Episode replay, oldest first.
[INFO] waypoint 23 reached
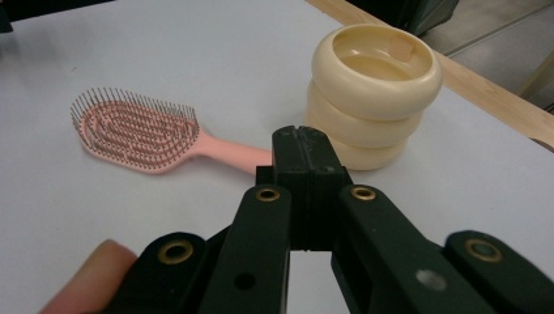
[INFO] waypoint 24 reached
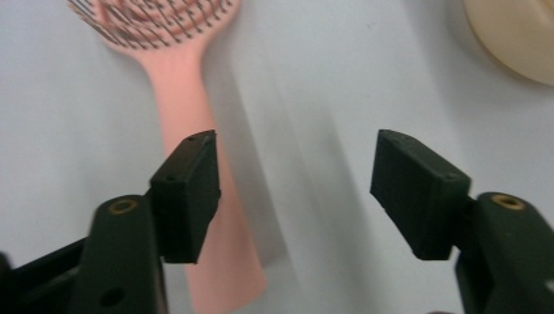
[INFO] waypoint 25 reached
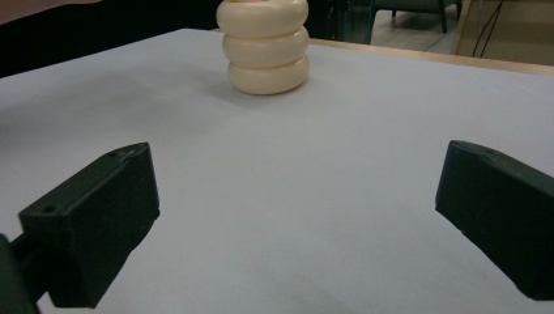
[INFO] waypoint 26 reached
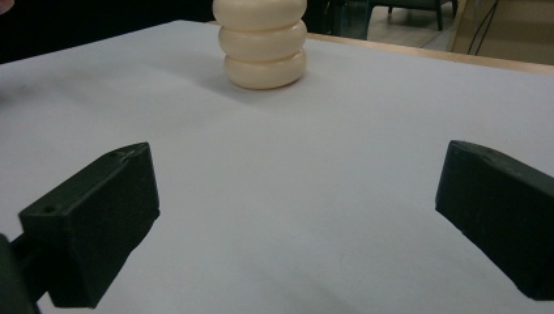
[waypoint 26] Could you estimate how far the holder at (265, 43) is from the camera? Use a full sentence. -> The holder at (265, 43) has a depth from the camera of 29.5 centimeters.
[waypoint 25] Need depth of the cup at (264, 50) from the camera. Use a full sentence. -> The distance between the lens and the cup at (264, 50) is 30.1 centimeters.
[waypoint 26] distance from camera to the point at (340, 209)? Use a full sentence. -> Measured from the camera, the point at (340, 209) is 17.9 centimeters away.
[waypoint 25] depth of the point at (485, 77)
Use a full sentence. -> The point at (485, 77) has a depth from the camera of 32.6 centimeters.
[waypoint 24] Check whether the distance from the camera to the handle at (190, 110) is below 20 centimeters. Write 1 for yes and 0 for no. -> 1
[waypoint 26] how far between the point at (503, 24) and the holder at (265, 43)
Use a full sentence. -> The real-world distance between the point at (503, 24) and the holder at (265, 43) is approximately 138.1 centimeters.
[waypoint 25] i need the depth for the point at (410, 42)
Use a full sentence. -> From the lens, the point at (410, 42) is about 270.3 centimeters away.
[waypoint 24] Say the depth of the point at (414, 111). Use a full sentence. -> The depth of the point at (414, 111) is 13.4 centimeters.
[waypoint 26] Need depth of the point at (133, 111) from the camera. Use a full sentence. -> The point at (133, 111) appears at a camera distance of 31.2 centimeters.
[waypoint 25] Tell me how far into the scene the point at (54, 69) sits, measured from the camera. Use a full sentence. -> Along the camera's viewing axis, the point at (54, 69) is 50.0 centimeters out.
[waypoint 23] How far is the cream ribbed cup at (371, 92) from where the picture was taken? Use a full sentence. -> The distance between the camera and the cream ribbed cup at (371, 92) comes out to 19.5 centimeters.
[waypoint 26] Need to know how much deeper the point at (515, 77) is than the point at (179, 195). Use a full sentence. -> From the camera, the point at (515, 77) is more distant than the point at (179, 195) by 11.2 centimeters.
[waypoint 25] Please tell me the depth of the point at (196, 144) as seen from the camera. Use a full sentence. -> Judging by eye, the point at (196, 144) is 26.5 centimeters from the camera.
